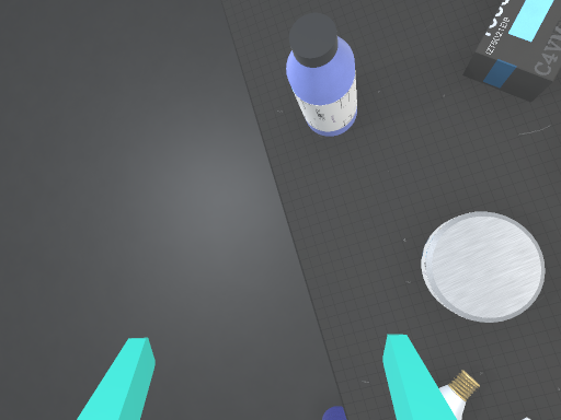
Query: depth check: the bulb at pixel (459, 393) vs the spot at (258, 171), which is farther
Result: the spot at (258, 171)
Query: Distance of the box at pixel (519, 48) from camera < 700 millimetres? (Y/N)
Result: Y
Query: I want to know how far the spot at (243, 374) is from the camera.
Result: 1123 millimetres
Query: Give me the range from the camera to the bottle at pixel (322, 74).
Result: 272 millimetres
Query: Going by depth from the camera, is the spot at (133, 286) the nearer one relative to the can at pixel (483, 267)? (Y/N)
Result: N
